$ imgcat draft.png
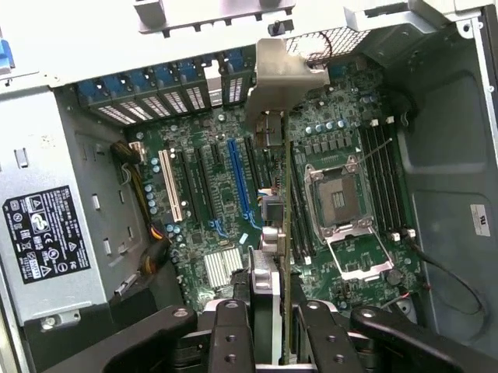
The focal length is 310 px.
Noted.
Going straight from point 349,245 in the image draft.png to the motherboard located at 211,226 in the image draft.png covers 18 centimetres.
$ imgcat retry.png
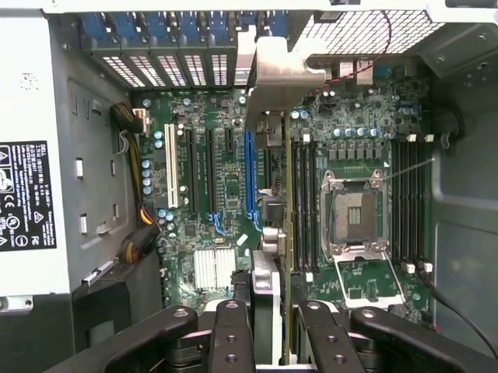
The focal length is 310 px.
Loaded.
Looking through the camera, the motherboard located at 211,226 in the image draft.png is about 37 centimetres away.
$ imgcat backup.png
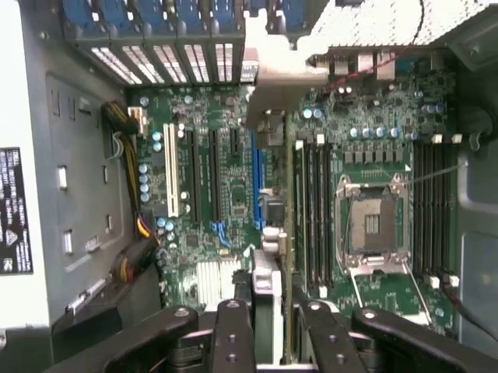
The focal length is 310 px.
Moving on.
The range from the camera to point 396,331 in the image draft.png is 9 centimetres.
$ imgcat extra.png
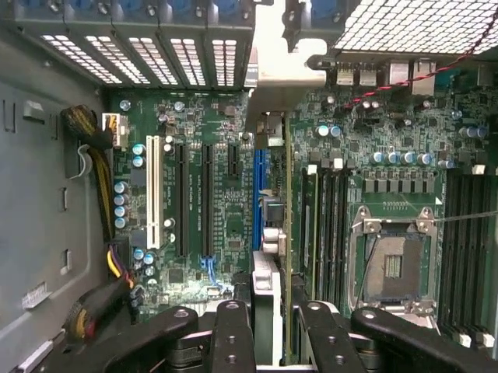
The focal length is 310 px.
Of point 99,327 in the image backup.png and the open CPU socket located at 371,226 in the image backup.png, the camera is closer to point 99,327 in the image backup.png.
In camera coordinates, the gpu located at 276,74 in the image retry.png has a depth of 10 centimetres.
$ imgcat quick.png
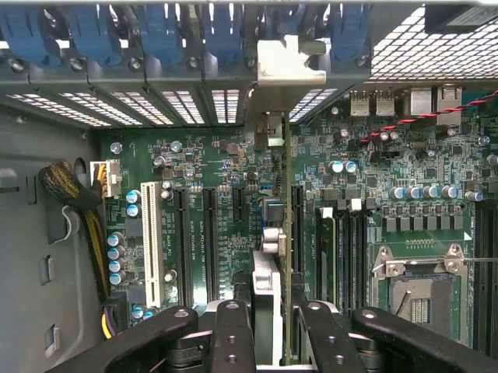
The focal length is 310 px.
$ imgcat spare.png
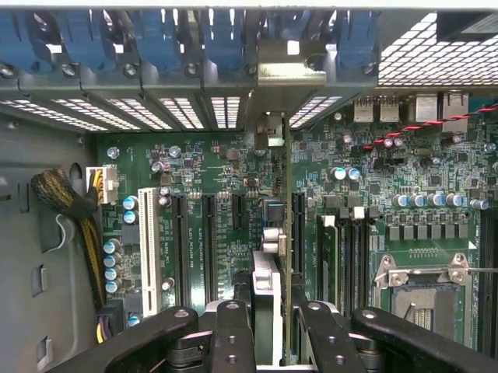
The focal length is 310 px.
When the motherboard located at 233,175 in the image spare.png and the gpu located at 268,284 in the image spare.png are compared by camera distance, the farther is the motherboard.
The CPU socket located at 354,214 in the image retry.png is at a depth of 34 centimetres.
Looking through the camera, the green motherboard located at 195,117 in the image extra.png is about 24 centimetres away.
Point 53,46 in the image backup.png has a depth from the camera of 17 centimetres.
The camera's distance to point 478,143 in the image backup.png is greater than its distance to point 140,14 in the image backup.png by 11 centimetres.
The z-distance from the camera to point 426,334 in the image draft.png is 9 centimetres.
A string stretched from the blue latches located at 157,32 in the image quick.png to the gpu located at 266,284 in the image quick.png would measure 10 centimetres.
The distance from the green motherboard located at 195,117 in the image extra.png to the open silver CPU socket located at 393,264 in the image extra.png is 21 centimetres.
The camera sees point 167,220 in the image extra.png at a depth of 23 centimetres.
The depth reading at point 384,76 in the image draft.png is 38 centimetres.
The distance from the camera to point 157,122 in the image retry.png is 32 centimetres.
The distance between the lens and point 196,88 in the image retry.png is 32 centimetres.
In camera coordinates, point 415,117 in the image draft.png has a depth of 35 centimetres.
